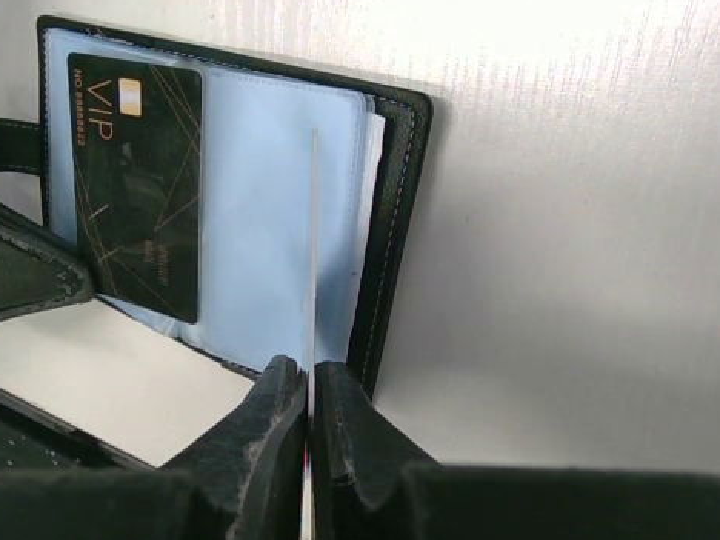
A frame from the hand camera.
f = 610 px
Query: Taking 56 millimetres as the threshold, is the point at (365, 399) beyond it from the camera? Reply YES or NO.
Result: YES
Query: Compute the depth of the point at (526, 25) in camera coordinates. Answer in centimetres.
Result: 14.6 centimetres from the camera.
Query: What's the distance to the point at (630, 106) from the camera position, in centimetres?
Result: Roughly 14.0 centimetres from the viewpoint.
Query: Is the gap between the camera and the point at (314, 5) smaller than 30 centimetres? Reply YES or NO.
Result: YES
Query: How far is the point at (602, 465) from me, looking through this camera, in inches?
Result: 6.3 inches.
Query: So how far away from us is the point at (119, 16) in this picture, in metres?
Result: Around 0.205 metres.
